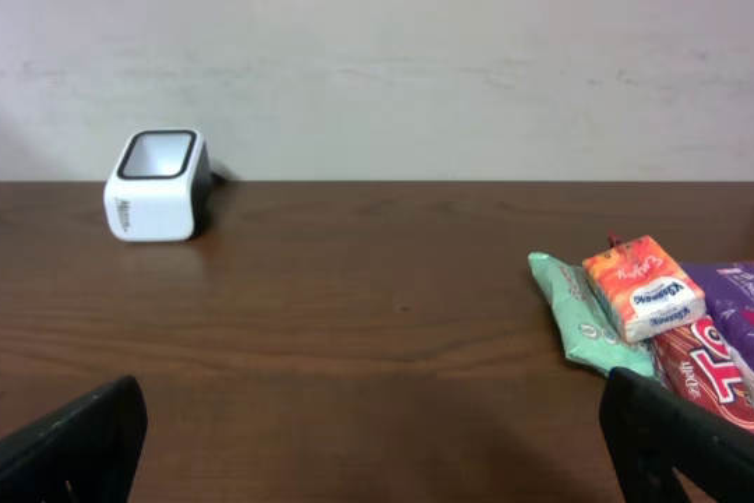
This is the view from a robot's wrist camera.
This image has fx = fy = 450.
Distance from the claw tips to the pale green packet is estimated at 269 mm.
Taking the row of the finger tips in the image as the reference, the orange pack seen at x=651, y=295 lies above it.
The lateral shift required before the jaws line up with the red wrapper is 208 mm right.
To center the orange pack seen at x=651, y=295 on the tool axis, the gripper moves 193 mm right and 85 mm down.
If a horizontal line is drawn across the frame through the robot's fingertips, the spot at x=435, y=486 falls below it.
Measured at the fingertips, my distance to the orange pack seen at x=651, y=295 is 288 mm.
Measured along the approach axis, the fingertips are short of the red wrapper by 151 mm.
